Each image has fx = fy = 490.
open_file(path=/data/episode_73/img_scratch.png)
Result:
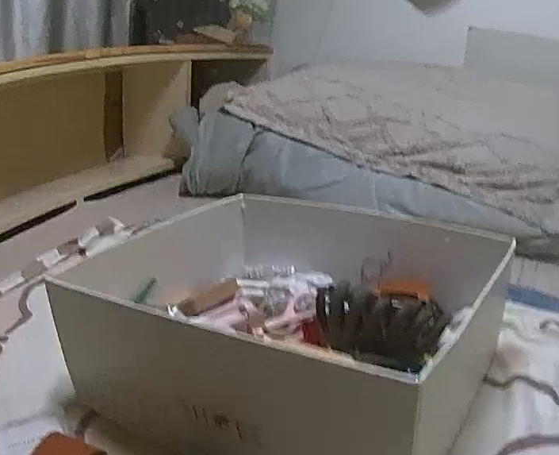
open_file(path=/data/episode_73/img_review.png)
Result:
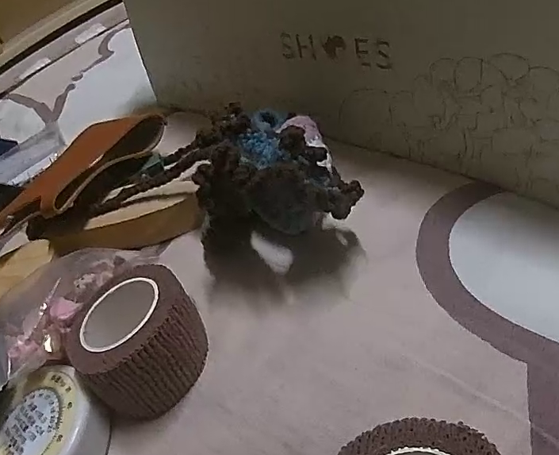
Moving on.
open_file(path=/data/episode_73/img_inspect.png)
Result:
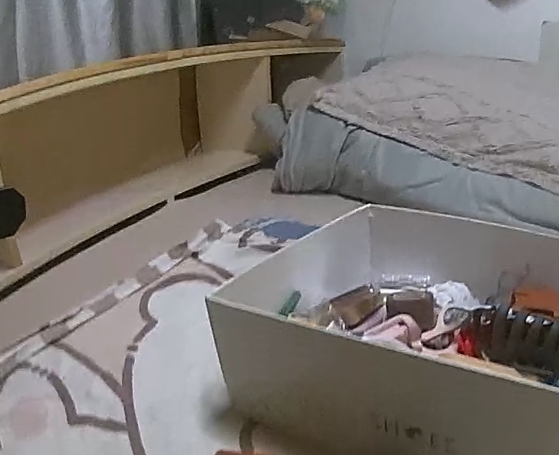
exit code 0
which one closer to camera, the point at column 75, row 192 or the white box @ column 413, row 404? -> white box @ column 413, row 404
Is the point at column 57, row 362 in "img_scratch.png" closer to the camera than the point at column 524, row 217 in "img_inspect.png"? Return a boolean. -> true
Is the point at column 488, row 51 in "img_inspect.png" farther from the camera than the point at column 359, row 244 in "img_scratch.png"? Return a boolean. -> true
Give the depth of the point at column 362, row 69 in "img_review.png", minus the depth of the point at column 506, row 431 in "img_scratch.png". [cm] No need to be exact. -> -10
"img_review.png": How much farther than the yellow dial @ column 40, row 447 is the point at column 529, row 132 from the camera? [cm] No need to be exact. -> 4
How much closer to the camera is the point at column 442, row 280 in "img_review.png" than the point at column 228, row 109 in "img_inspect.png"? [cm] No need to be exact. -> 114
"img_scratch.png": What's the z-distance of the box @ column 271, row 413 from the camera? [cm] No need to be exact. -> 25
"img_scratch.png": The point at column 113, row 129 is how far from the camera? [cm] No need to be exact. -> 133
